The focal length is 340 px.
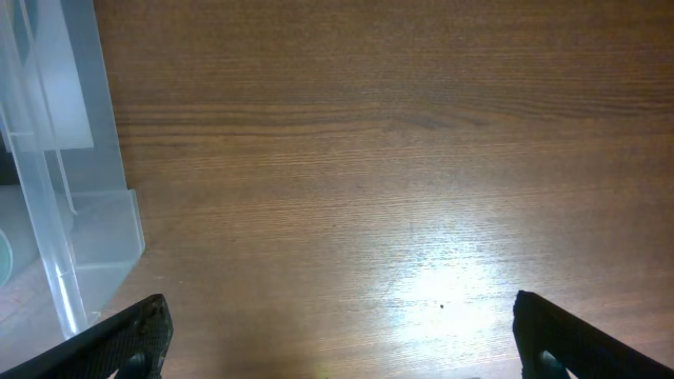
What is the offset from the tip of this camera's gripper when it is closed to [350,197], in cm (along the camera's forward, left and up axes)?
(24.7, -1.6, 2.6)

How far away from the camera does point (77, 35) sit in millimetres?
278

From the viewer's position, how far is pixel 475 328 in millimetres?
398

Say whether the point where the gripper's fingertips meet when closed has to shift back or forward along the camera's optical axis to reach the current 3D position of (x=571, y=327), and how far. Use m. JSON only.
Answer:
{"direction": "back", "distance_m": 0.023}

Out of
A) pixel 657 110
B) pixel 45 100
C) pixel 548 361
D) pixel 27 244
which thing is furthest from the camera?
pixel 657 110

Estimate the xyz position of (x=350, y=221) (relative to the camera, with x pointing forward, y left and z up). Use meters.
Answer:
(0.348, -0.017, -0.034)

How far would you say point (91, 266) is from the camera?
1.031ft

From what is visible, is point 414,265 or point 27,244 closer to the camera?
point 27,244

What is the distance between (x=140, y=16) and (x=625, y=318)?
62.1 cm

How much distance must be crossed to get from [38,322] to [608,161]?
612mm

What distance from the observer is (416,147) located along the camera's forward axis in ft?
1.108

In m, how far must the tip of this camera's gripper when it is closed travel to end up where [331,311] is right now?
0.293

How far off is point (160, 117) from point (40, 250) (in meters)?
0.153

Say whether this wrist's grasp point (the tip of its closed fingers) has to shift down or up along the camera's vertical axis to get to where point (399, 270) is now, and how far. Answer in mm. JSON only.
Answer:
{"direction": "down", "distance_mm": 53}

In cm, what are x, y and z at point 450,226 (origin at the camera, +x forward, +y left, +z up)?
(36.2, -12.3, -4.1)

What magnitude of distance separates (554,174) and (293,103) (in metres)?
0.284

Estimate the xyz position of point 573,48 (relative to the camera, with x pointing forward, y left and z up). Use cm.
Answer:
(33.2, -23.5, 13.7)

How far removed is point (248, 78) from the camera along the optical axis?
30.5 cm

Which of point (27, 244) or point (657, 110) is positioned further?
point (657, 110)

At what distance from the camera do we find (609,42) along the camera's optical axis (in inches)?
13.17

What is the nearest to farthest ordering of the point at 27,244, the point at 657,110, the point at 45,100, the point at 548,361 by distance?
1. the point at 548,361
2. the point at 27,244
3. the point at 45,100
4. the point at 657,110

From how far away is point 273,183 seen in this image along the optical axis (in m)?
0.330

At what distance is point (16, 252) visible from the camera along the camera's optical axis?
0.229m

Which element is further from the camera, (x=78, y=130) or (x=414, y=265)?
(x=414, y=265)

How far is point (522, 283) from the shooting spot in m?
0.390

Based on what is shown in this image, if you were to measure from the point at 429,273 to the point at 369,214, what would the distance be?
9.8 cm

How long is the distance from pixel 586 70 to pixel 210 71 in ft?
1.194
